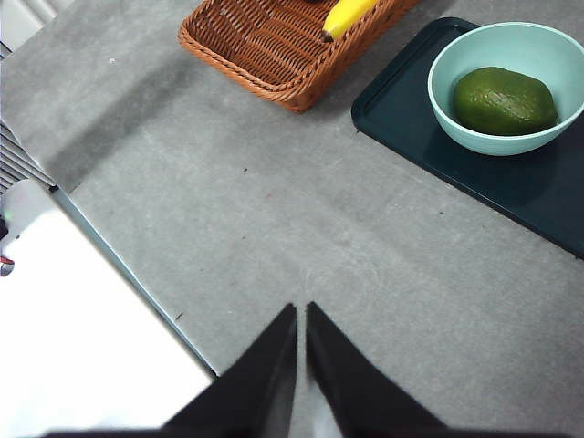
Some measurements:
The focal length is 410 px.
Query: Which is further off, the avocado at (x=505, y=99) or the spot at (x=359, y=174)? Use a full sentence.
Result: As for the avocado at (x=505, y=99) and the spot at (x=359, y=174), the farther away is the spot at (x=359, y=174).
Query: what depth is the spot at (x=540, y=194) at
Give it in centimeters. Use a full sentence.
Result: The spot at (x=540, y=194) has a depth from the camera of 33.4 centimeters.
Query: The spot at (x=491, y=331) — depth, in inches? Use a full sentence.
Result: From the lens, the spot at (x=491, y=331) is about 11.9 inches away.
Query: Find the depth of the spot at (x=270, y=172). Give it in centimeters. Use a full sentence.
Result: The spot at (x=270, y=172) has a depth from the camera of 41.9 centimeters.
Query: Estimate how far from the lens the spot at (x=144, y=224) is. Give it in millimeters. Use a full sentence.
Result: The z-distance from the camera to the spot at (x=144, y=224) is 431 millimeters.
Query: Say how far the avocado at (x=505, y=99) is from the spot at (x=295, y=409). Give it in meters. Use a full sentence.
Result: The avocado at (x=505, y=99) and the spot at (x=295, y=409) are 0.289 meters apart.
